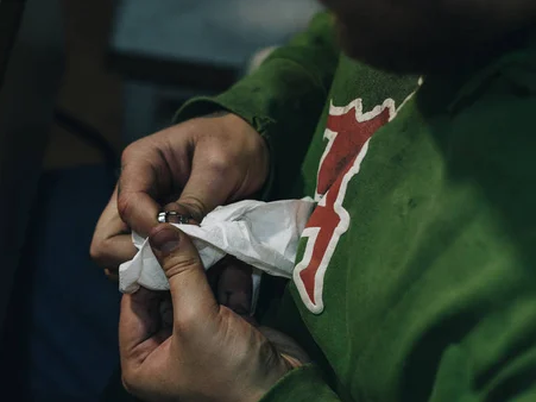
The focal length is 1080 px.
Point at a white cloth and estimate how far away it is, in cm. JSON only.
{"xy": [232, 238], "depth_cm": 68.1}
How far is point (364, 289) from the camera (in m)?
0.598
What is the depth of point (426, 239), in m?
0.570
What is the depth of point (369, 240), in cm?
60.9
